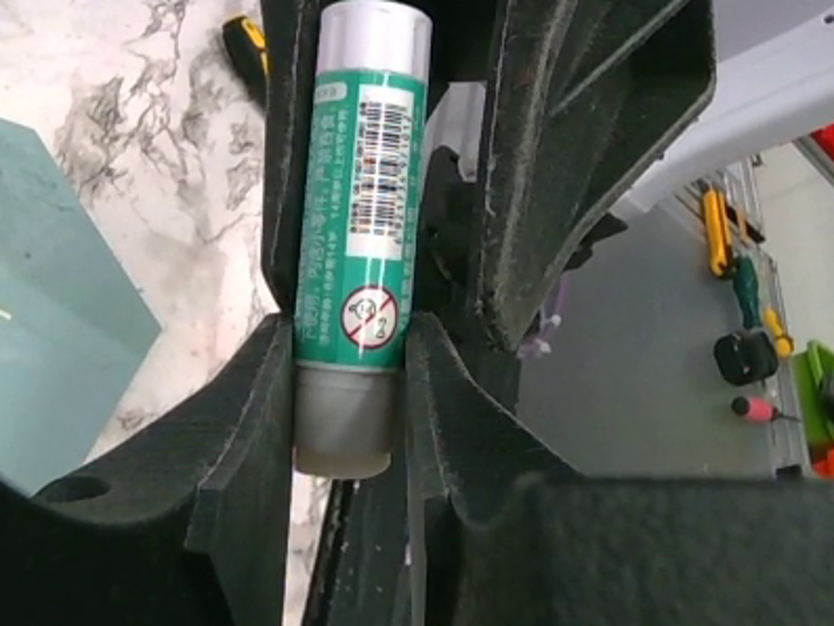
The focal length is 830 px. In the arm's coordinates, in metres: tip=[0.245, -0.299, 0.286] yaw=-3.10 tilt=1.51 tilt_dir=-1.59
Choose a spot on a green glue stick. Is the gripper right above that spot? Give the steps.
Green glue stick: pixel (362, 206)
Spot straight below the gripper: (352, 332)
Offset right in the picture ≈ -0.015 m
Offset up in the picture ≈ 0.009 m
Picture right, in the arm's axes = (cos(yaw), sin(yaw)) = (cos(-3.10), sin(-3.10)) = (-0.999, -0.042)
Picture up, in the arm's axes = (-sin(yaw), cos(yaw)) = (0.042, -0.999)
Move = offset right × picture right + offset up × picture up = -0.015 × (-0.999, -0.042) + 0.009 × (0.042, -0.999) = (0.015, -0.008) m
New position = tip + move = (0.245, -0.299) + (0.015, -0.008) = (0.260, -0.307) m
Length of the move = √(0.015² + (-0.008)²) = 0.017 m
Lined up (within 0.02 m)? 0.017 < 0.02, so yes
